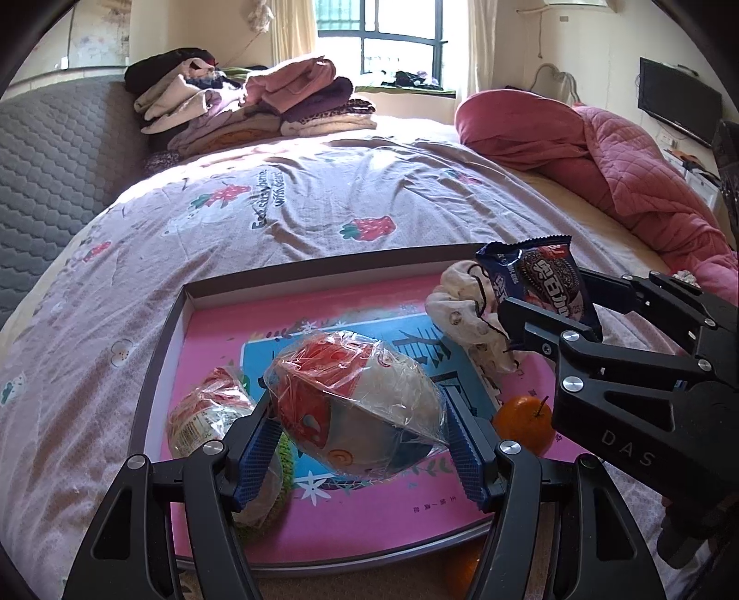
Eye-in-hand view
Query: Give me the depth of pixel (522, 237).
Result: about 33.4cm
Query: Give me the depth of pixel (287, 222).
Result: about 35.1cm
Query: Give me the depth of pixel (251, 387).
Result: about 18.3cm
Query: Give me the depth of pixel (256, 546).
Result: about 10.6cm
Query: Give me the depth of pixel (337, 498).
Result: about 12.9cm
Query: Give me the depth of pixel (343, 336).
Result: about 10.2cm
